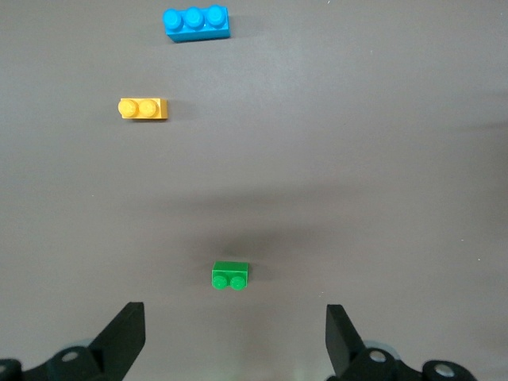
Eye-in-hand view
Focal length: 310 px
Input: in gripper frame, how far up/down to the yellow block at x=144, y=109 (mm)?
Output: up: 165
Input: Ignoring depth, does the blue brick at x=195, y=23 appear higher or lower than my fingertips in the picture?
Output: higher
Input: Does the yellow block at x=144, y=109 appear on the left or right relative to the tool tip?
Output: left
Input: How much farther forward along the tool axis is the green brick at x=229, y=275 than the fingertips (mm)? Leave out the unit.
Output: 364
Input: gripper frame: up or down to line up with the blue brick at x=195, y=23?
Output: up
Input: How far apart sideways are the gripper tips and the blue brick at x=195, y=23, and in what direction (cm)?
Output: left: 7.7
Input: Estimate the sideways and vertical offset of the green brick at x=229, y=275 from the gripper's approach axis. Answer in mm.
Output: left: 37, then down: 112
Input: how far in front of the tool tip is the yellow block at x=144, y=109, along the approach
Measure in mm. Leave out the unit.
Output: 320
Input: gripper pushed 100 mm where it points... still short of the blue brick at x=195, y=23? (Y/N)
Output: Y
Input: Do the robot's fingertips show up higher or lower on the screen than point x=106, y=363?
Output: higher
